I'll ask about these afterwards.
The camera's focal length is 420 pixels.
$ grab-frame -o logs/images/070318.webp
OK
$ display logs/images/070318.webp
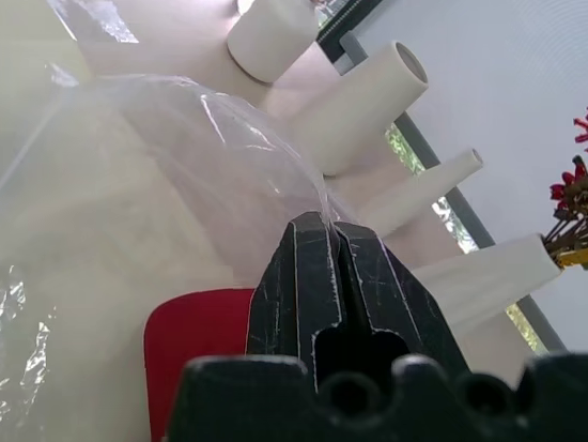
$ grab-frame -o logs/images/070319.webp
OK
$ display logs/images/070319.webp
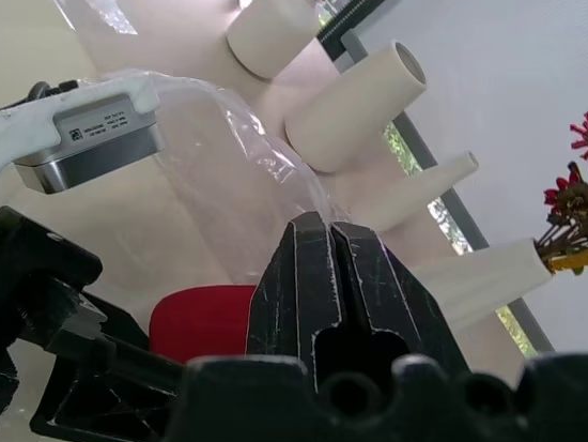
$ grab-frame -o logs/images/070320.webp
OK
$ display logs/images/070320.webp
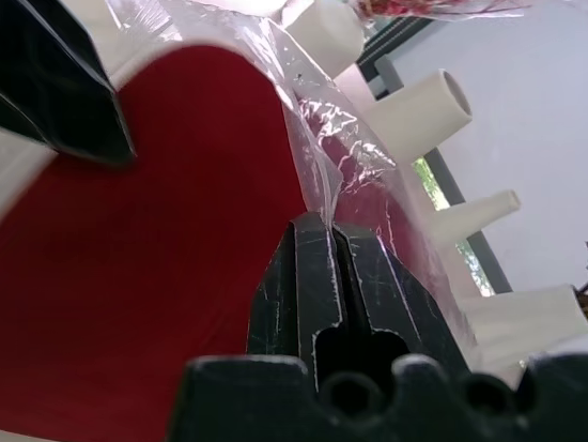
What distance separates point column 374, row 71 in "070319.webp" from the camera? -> Roughly 35.2cm from the viewpoint.
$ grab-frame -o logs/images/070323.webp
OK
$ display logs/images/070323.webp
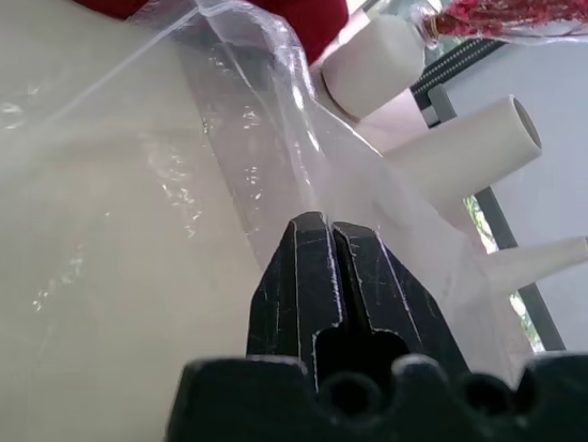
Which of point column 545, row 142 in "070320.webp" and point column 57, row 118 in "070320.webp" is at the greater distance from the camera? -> Point column 545, row 142 in "070320.webp" is deeper.
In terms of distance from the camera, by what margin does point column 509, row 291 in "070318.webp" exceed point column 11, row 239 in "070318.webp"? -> 11.5cm, approximately.
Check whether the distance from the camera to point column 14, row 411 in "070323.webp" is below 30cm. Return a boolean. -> True
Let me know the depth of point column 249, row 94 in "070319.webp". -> The camera is 41.4cm from point column 249, row 94 in "070319.webp".
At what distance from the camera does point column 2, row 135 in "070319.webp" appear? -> It's 10.7cm away.
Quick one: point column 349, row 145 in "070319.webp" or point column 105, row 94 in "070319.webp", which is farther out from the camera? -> Point column 349, row 145 in "070319.webp".
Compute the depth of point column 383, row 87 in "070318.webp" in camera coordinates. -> Estimated at 33.8cm.
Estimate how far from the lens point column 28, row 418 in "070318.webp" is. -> I'd say 17.1cm.
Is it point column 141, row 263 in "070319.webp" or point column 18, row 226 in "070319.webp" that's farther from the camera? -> My answer is point column 141, row 263 in "070319.webp".
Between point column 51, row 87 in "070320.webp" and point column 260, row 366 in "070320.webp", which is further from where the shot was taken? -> Point column 51, row 87 in "070320.webp" is farther.
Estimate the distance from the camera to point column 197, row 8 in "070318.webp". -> The camera is 42.1cm from point column 197, row 8 in "070318.webp".
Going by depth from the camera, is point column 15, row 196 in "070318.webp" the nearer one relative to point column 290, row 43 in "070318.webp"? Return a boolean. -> True
